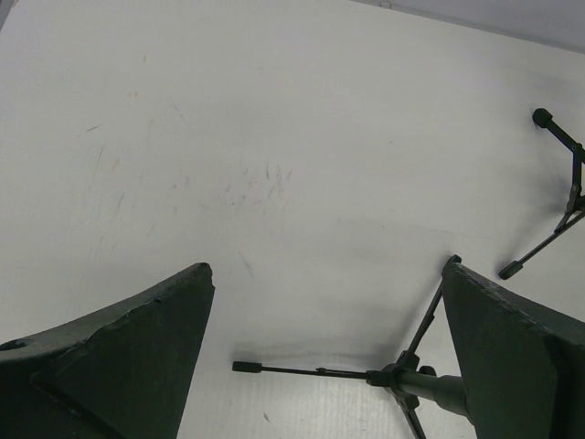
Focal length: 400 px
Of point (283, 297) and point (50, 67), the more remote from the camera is point (50, 67).
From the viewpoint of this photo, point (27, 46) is 41 cm away.
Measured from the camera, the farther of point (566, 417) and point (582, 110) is point (582, 110).
